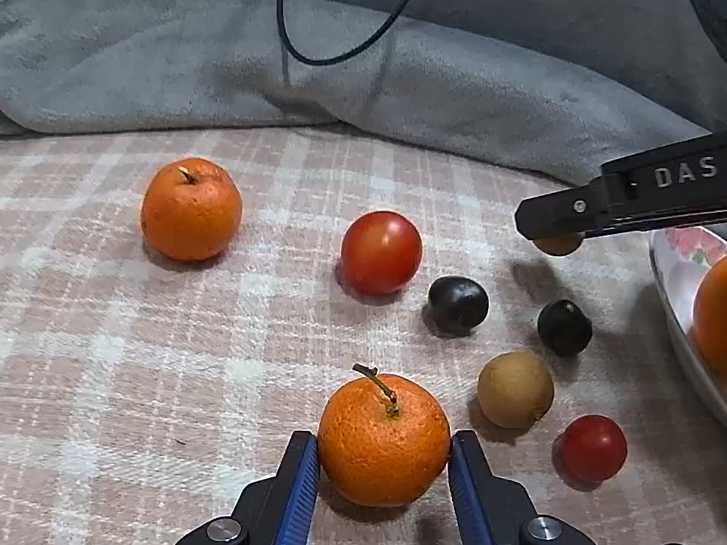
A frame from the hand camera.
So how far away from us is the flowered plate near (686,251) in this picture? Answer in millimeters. 239 mm
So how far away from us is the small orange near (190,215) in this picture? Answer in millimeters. 148 mm
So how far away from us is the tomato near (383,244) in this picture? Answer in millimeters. 165 mm
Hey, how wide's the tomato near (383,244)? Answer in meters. 0.031 m
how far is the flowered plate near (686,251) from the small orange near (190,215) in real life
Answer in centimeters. 27.5 cm
